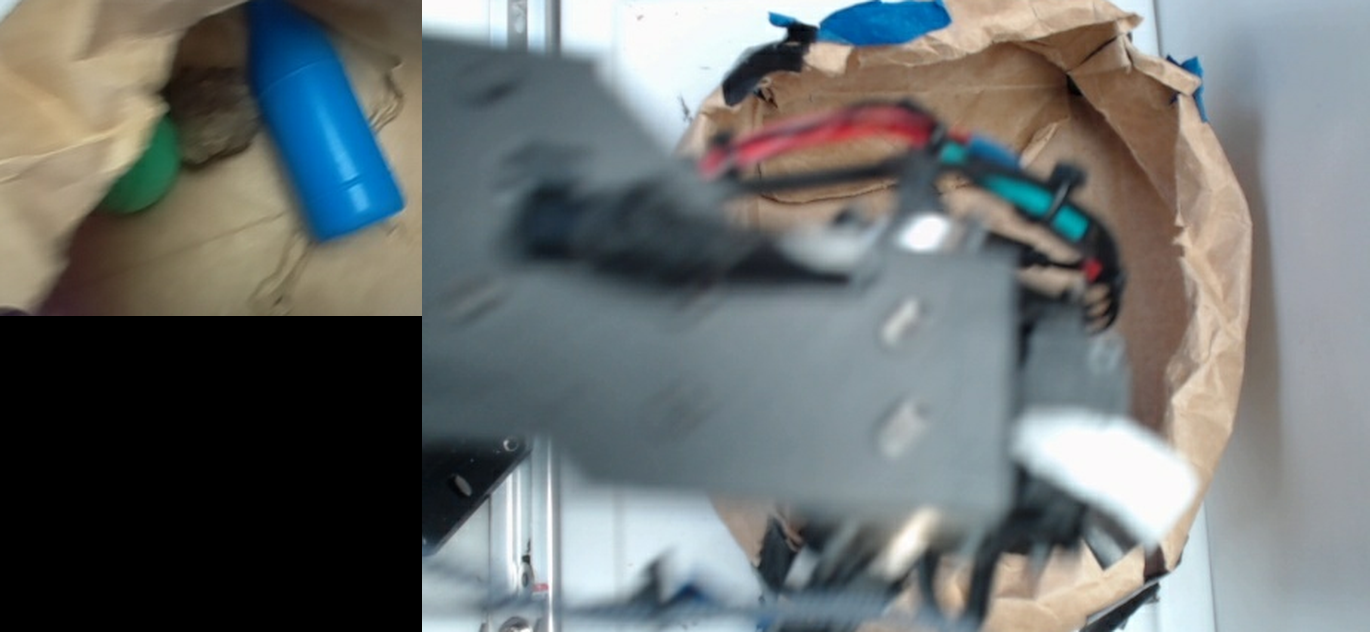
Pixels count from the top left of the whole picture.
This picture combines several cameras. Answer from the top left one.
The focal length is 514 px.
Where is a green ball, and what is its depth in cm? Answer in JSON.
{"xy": [141, 178], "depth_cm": 17.1}
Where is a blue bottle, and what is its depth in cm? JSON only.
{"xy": [320, 123], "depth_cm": 16.8}
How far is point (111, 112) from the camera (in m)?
0.10
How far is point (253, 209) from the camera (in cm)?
19.5
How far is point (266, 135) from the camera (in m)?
0.20
